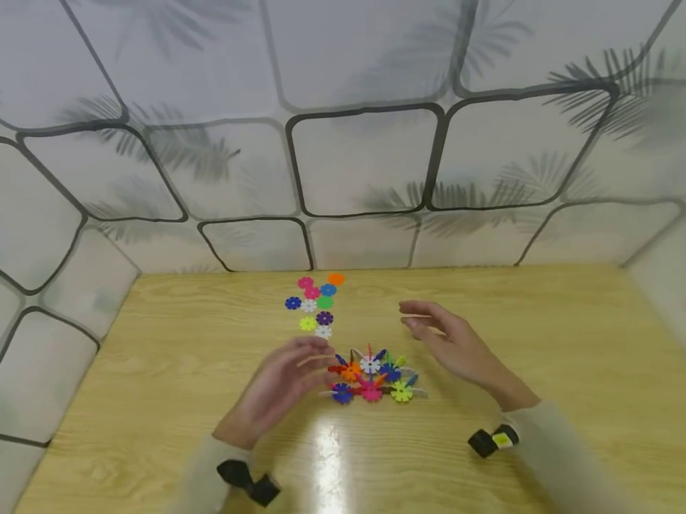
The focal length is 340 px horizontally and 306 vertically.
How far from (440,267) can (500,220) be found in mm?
159

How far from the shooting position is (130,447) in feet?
1.600

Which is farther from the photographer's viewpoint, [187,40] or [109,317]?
[109,317]

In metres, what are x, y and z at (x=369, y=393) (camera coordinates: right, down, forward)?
(0.040, 0.233, 0.534)

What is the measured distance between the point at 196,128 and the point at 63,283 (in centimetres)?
37.3

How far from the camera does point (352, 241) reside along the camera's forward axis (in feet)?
2.049

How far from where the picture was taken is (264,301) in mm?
674

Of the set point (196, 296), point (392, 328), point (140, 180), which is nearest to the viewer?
point (140, 180)

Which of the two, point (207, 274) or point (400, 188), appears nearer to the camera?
point (400, 188)

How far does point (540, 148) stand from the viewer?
47.1 centimetres

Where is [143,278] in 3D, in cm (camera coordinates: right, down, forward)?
(-43.5, 5.3, 70.8)

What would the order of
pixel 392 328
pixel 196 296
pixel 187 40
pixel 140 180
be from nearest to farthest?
pixel 187 40
pixel 140 180
pixel 392 328
pixel 196 296

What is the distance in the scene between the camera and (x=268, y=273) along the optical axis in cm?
72.5

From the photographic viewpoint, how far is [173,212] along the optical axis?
0.549 metres

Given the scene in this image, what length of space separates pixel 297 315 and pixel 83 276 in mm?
390

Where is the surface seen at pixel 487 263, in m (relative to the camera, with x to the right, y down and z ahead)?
(0.276, 0.014, 0.697)

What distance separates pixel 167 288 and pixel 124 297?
88 mm

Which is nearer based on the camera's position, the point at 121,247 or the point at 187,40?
the point at 187,40

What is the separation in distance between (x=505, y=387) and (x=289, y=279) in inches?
16.96

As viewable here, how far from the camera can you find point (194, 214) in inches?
21.91

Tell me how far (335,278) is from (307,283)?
0.058m

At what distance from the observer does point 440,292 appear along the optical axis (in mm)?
663

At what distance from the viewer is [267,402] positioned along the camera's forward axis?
40.3 cm
